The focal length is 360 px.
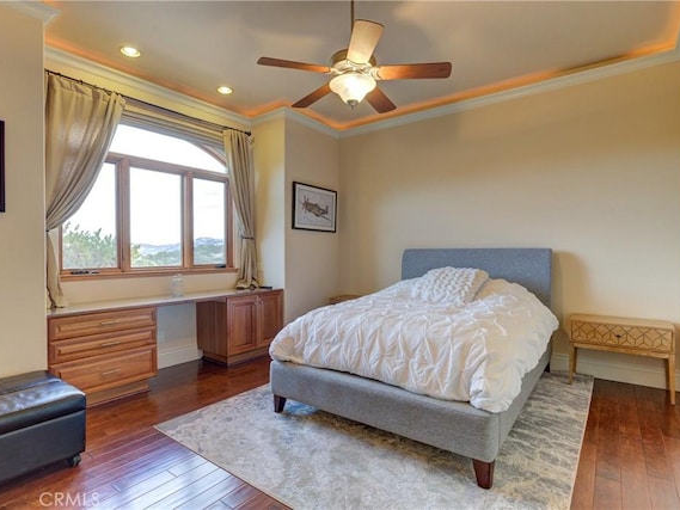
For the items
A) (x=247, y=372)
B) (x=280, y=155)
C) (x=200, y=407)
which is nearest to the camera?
(x=200, y=407)

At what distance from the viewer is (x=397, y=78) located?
8.40 ft

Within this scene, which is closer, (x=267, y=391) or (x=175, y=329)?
(x=267, y=391)

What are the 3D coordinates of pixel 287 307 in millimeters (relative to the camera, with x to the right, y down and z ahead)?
(-669, 664, 4563)

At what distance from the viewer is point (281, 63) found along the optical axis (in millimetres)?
2461

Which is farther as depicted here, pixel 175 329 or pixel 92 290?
pixel 175 329

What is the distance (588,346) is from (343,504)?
2736 mm

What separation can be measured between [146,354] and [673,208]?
4882 millimetres

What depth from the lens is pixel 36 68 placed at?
2.52 metres

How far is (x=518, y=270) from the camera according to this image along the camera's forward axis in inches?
152

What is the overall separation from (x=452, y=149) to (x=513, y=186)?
0.87 meters

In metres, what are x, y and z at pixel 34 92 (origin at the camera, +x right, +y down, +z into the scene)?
(-2.17, -1.15, 2.51)

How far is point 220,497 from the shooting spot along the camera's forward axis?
6.09ft

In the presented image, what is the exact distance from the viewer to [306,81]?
3810 millimetres

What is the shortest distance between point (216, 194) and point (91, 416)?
2.71 meters

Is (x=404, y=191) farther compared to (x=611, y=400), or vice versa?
(x=404, y=191)

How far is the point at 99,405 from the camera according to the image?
2.91 m

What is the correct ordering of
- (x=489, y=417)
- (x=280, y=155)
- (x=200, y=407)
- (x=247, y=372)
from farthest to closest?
1. (x=280, y=155)
2. (x=247, y=372)
3. (x=200, y=407)
4. (x=489, y=417)

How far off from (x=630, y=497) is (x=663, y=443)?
805 millimetres

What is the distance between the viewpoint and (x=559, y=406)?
2.95m

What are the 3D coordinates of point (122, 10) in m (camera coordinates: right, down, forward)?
(-1.60, -1.80, 2.61)

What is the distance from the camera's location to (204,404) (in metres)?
2.98

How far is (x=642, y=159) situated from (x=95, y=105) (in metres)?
5.05
